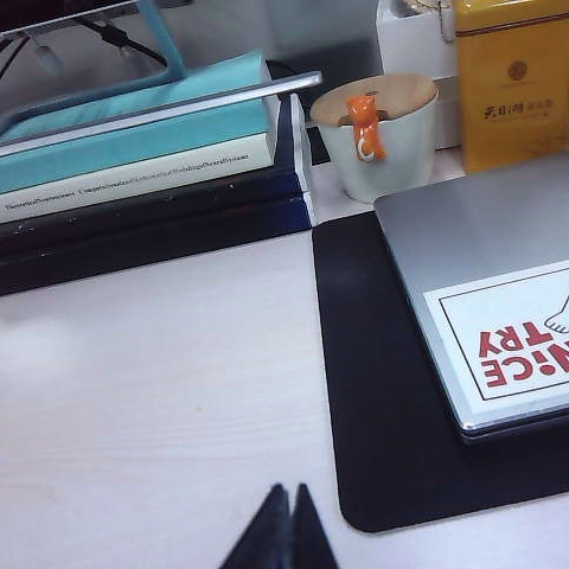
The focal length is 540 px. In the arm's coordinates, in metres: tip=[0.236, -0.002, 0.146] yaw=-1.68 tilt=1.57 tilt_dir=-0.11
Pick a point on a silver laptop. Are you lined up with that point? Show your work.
Silver laptop: pixel (552, 285)
Spot straight below the gripper: below the picture
Gap right in the picture ≈ 0.098 m
Gap up in the picture ≈ 0.185 m
Picture right, in the arm's axes = (cos(yaw), sin(yaw)) = (cos(-1.68), sin(-1.68)) = (-0.109, -0.994)
Picture up, in the arm's axes = (-sin(yaw), cos(yaw)) = (0.994, -0.109)
Move = gap right × picture right + gap up × picture up = 0.098 × (-0.109, -0.994) + 0.185 × (0.994, -0.109) = (0.173, -0.118) m
New position = tip + move = (0.236, -0.002) + (0.173, -0.118) = (0.409, -0.120) m
Length of the move = √(0.173² + (-0.118)²) = 0.209 m
Lined up (within 0.02 m)? 0.209 ≥ 0.02, so no
